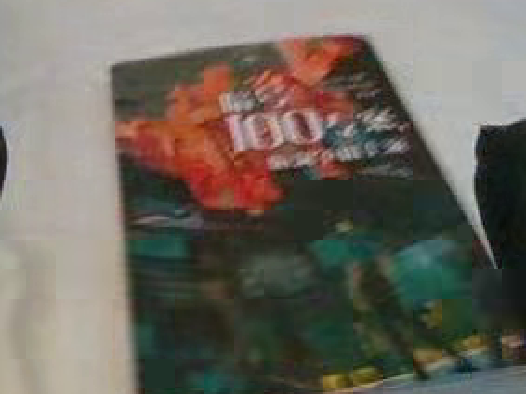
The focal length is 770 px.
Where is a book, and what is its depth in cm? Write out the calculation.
Location: (296, 223)
Edge pixels: (128, 245), (465, 216)
Span in pixels = √((465 − 128)² + (245 − 216)²) = 338 px
Actual span ≈ 14.1 cm
Distance from the camera = focal length × actual span ÷ span in pixels = 770 × 14.1 ÷ 338 = 32.1 cm
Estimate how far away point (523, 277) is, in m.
0.089
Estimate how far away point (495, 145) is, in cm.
9.9
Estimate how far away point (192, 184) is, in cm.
34.3
